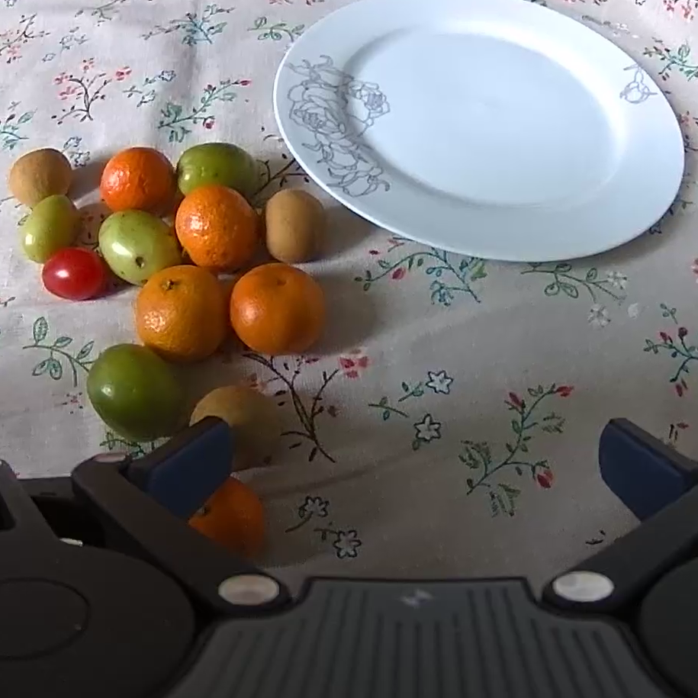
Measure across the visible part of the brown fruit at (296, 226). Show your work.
Physical span ~ 2.2 cm
Opposite edges: (265, 226), (324, 226)
Apparent span = 324 - 265 = 59 px
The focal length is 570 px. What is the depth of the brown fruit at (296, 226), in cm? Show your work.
Depth = focal length * physical span / apparent span = 570 * 2.2 / 59 = 21.3 cm
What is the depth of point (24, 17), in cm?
29.8
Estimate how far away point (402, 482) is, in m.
0.175
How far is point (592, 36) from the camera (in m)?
0.303
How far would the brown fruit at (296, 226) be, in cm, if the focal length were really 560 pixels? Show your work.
Depth = focal length * physical span / apparent span = 560 * 2.2 / 59 = 20.9 cm
